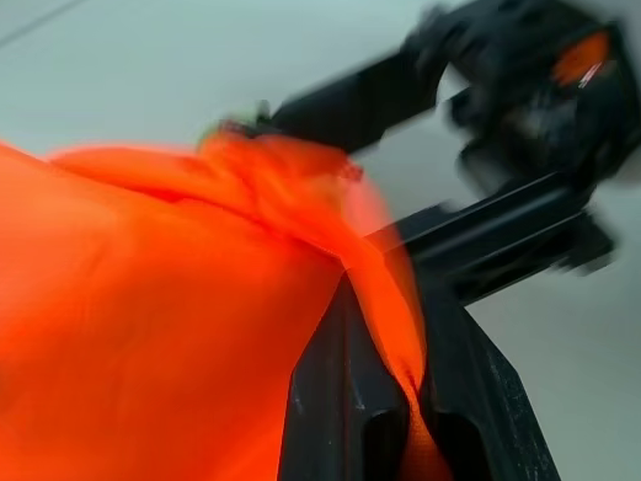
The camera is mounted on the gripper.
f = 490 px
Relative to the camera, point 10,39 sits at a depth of 266 mm.
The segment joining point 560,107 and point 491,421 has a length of 84 mm.
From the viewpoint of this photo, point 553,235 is 101 mm away.
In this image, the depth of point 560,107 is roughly 112 mm.
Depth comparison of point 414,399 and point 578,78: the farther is point 578,78.
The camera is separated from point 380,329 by 72 mm.
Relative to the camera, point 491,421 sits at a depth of 59 mm.
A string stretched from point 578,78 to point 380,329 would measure 82 mm.
